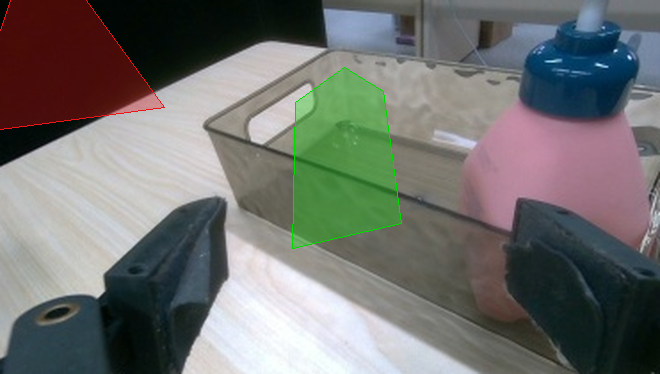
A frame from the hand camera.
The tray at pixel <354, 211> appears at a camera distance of 21.3 centimetres.
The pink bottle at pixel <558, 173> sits 14.6 centimetres from the camera.
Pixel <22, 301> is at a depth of 27.2 centimetres.
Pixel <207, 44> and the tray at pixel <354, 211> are 124.6 centimetres apart.
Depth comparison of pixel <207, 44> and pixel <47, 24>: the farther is pixel <207, 44>.
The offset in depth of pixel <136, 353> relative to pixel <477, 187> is -11.3 centimetres.
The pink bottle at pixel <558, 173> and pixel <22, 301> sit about 34.2 centimetres from each other.
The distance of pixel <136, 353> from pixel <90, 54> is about 111.2 centimetres.
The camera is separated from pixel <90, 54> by 95.7 centimetres.
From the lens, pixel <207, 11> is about 125.4 centimetres away.
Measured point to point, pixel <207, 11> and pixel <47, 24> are 50.0 centimetres apart.
